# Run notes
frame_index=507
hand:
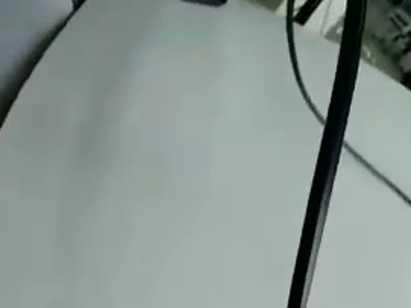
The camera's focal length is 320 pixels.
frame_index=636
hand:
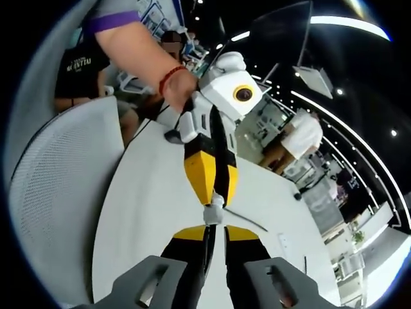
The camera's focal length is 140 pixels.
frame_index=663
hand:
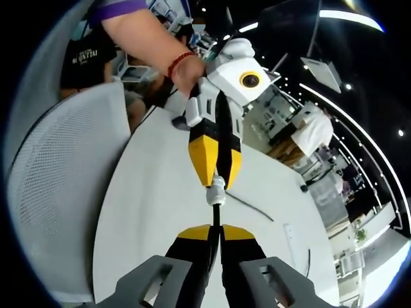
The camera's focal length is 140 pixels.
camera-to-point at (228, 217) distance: 33.2 cm.
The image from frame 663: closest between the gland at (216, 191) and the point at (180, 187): The gland at (216, 191).
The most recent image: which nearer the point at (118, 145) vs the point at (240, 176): The point at (118, 145).
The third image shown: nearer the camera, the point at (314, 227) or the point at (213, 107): The point at (213, 107).
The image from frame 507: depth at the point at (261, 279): 22.7 cm.
